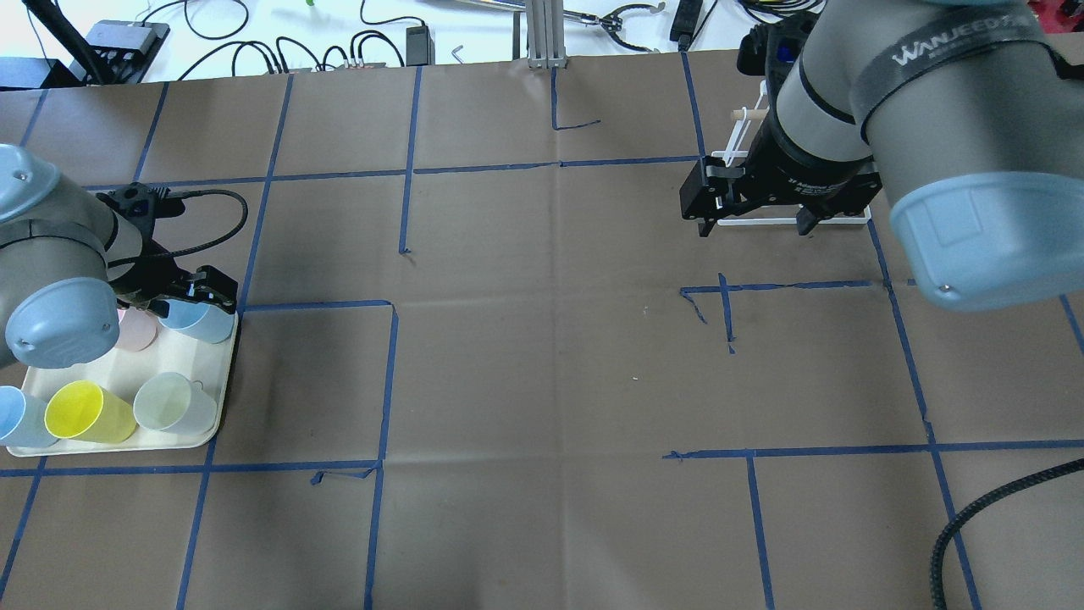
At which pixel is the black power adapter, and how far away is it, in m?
(420, 47), 1.202 m
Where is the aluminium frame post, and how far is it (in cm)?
(547, 49), 103.1 cm
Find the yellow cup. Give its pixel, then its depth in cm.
(79, 409), 80.8 cm
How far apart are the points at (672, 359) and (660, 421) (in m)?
0.090
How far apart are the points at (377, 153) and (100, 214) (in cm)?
48.9
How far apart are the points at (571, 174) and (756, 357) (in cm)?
41.0
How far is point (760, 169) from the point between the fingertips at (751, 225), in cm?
13.4
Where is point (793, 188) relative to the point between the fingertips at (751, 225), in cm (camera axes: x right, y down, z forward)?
-1.7, -0.8, -13.5
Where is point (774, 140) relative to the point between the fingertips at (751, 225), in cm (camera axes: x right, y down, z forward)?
-3.9, -3.7, -15.4
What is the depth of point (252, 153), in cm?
103.4
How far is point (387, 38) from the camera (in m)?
1.216
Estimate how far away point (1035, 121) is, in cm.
23.6
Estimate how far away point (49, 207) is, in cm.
51.7
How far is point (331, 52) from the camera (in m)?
1.206
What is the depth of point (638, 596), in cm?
71.1
